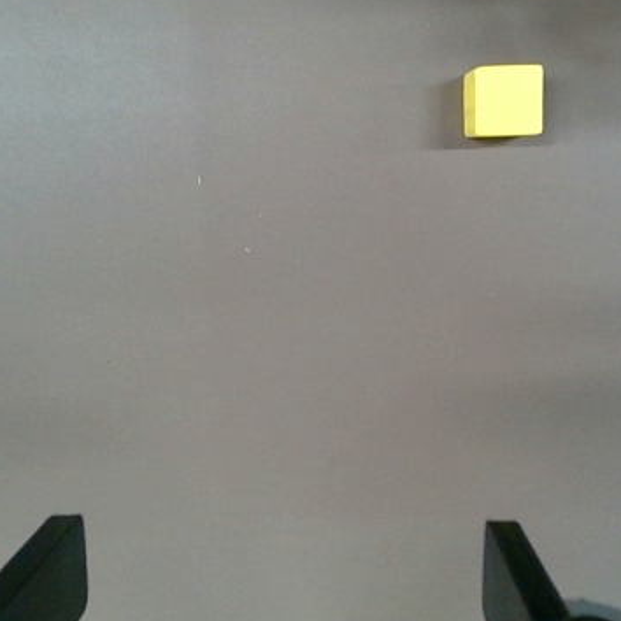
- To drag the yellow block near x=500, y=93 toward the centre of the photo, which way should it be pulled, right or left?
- left
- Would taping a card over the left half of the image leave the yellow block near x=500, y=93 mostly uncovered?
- yes
